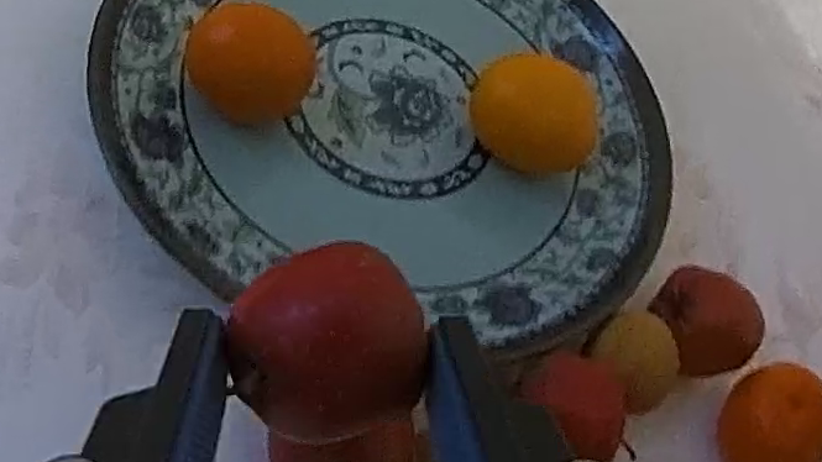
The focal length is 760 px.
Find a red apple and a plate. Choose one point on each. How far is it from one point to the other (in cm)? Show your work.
Red apple: at (330, 334), depth ~ 10.9 cm
Plate: at (151, 187), depth ~ 18.2 cm
Gap across the image ~ 4.6 cm
Depth gap = 18.2 - 10.9 = 7.3 cm
Total distance = sqrt(gap across the image**2 + depth gap**2) = sqrt(4.6**2 + 7.3**2) = 8.6 cm
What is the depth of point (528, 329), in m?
0.18
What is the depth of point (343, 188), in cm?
20.6
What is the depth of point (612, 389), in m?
0.16
